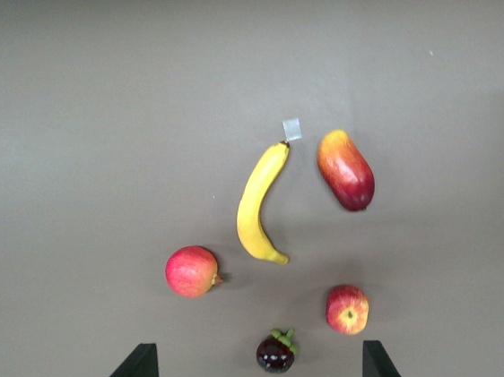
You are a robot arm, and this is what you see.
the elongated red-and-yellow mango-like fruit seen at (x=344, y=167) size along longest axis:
0.114 m
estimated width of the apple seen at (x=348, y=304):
0.062 m
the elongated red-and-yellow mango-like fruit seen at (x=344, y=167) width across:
0.062 m
